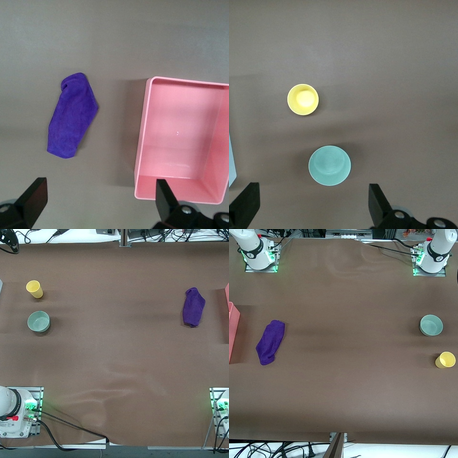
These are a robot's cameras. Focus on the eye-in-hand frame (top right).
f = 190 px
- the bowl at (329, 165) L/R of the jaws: right
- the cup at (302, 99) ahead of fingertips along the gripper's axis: 15 inches
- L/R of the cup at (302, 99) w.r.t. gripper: left
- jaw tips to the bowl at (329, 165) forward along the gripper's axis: 15 inches
